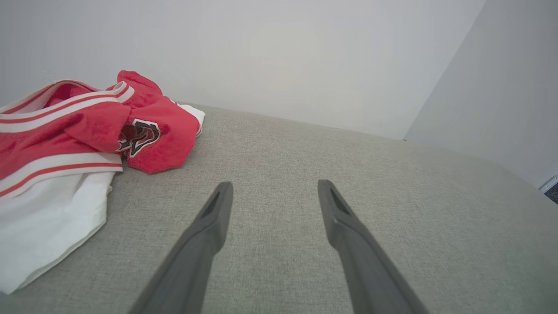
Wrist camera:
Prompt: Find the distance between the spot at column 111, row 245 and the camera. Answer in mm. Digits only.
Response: 173

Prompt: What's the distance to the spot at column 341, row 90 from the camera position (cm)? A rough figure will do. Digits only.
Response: 63

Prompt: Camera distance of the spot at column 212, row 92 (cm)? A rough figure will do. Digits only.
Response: 61

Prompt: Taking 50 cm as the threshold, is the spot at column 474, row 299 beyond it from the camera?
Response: no

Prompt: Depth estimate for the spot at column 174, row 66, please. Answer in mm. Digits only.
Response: 560

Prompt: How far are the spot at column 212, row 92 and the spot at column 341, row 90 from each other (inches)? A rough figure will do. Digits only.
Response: 15

